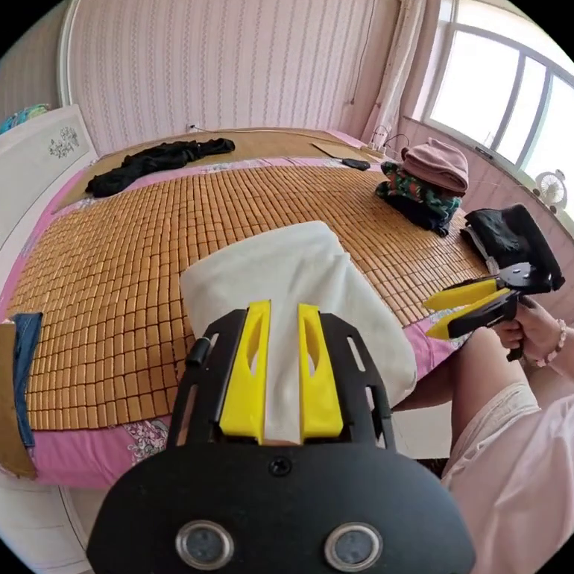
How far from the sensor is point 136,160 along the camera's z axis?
0.711m

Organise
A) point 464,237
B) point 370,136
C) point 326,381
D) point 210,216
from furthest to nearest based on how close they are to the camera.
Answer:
point 370,136
point 464,237
point 210,216
point 326,381

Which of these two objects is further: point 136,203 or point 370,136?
point 370,136

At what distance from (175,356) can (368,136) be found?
2359mm

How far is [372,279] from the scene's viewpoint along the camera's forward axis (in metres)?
0.454

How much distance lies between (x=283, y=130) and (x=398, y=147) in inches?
44.67

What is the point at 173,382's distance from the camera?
10.68 inches

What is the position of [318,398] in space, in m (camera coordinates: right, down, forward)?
(0.011, 0.039, 0.067)

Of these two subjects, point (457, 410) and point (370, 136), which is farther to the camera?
point (370, 136)

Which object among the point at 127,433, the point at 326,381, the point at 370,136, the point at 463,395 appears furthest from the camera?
the point at 370,136

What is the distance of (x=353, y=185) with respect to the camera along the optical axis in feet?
2.614

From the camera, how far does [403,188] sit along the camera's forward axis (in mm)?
676

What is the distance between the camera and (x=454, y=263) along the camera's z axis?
0.557 metres

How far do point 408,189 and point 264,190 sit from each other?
1.726 feet

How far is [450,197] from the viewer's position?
0.584 m

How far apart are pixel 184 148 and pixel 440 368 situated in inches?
53.04

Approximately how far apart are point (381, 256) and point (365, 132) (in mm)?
2006

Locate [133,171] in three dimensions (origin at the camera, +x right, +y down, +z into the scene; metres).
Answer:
(-0.665, -0.517, 0.690)

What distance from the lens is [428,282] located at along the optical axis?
475 millimetres

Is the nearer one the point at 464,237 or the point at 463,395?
the point at 463,395

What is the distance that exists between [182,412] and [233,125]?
1.973 m

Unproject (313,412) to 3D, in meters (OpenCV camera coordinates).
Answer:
(0.009, 0.042, 0.062)

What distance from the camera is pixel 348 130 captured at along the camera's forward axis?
1.740 metres
